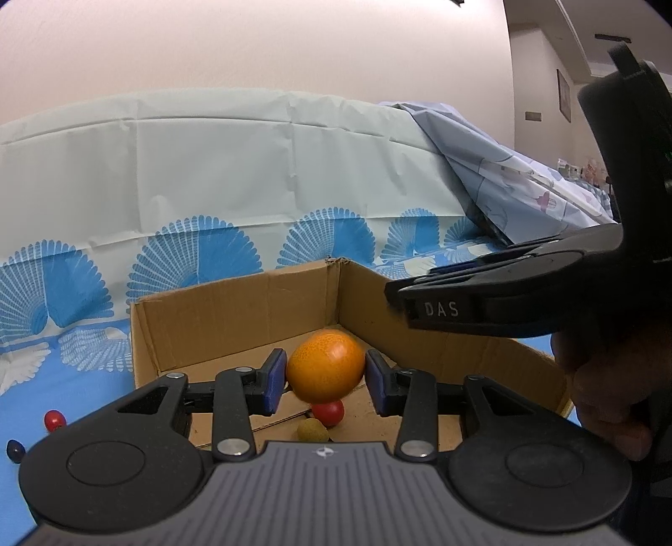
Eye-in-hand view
the spot at pixel (139, 116)/the spot at pixel (457, 349) farther from lens:
spot at pixel (139, 116)
the spot at pixel (83, 338) distance from viewpoint (inches):
16.3
the spot at pixel (213, 160) z-depth (inches):
21.1
the spot at pixel (404, 20) vs the spot at pixel (64, 291) closest:
spot at pixel (64, 291)
